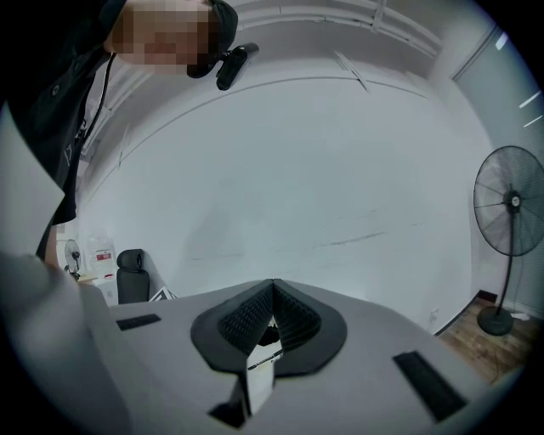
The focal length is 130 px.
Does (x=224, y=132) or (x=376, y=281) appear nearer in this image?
(x=376, y=281)

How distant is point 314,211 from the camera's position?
569mm

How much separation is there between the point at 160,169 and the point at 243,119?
0.704m

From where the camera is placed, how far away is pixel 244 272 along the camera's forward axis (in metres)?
0.592

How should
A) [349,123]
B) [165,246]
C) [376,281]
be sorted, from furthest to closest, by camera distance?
[165,246], [349,123], [376,281]

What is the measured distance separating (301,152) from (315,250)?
1.575 feet

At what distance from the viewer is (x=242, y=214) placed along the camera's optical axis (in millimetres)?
615

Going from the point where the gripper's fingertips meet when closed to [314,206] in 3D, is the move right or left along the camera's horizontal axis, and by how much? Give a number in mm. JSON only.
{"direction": "right", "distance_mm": 198}

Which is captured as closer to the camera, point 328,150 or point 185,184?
point 328,150

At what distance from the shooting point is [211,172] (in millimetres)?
660

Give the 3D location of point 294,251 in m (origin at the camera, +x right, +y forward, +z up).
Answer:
(0.097, 0.568, -0.161)

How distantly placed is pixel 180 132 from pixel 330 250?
124.8 cm

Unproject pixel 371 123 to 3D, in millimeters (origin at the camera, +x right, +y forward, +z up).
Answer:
(590, 551, 557)

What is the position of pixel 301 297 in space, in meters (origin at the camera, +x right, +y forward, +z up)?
(0.019, 0.079, -0.056)

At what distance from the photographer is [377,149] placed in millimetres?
540

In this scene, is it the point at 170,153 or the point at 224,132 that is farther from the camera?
the point at 170,153

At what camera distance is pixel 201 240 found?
639 millimetres

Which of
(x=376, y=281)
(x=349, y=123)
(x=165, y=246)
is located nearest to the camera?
(x=376, y=281)

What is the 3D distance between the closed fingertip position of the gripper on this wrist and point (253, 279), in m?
0.544

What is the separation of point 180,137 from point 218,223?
744mm

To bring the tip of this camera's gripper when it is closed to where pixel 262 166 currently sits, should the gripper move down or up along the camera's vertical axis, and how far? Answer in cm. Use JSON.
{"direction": "up", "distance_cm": 30.8}

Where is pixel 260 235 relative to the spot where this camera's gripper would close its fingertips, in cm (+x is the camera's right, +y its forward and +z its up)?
(-5.2, 48.8, -3.7)

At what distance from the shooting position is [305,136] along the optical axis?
601mm

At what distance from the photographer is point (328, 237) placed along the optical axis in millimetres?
551

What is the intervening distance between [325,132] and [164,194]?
106.2cm

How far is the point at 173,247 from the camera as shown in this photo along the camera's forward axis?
0.667 meters

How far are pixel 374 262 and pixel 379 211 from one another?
25.0 centimetres
